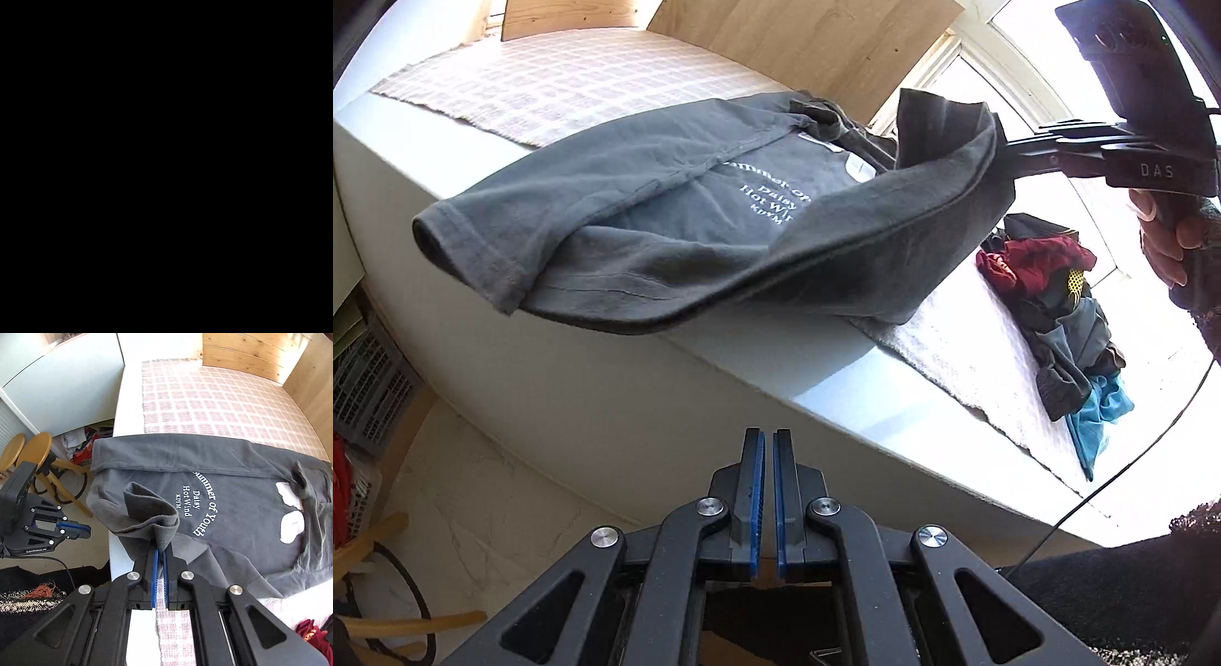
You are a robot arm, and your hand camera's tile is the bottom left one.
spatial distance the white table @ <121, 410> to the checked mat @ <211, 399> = 9 inches
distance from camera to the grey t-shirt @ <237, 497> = 10 inches
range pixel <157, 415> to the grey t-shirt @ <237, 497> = 9 inches
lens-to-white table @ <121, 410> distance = 13 inches
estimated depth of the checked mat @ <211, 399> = 13 inches
